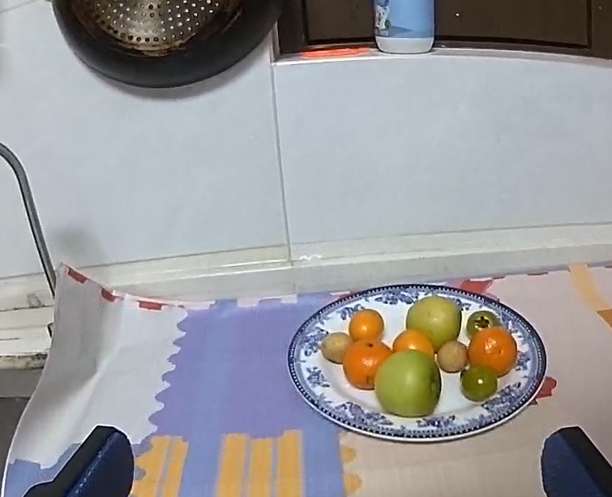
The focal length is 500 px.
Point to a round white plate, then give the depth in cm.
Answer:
(530, 387), 34.4 cm

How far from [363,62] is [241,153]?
146mm

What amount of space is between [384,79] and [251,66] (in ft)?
0.41

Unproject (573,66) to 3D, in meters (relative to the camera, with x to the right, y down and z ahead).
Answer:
(0.272, -0.195, 0.439)

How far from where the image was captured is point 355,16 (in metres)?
0.49

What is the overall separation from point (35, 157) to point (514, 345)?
0.50m

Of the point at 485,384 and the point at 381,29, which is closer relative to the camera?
the point at 485,384

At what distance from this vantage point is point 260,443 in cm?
33.9

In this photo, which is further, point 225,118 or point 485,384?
point 225,118

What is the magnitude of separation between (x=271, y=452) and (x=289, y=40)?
15.70 inches

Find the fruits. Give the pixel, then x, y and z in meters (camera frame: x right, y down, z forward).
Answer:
(417, 360), at (0.078, 0.078, 0.337)

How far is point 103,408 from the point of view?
1.276 ft

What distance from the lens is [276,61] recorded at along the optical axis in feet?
1.47

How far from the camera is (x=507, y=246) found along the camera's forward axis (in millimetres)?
510

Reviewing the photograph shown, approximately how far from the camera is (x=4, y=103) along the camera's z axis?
44.1 cm

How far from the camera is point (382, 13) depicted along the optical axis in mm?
439

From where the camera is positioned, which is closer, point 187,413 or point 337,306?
point 187,413

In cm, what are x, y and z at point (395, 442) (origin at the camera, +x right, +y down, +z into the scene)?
(6.2, 13.6, 32.7)

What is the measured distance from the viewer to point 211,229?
19.96 inches
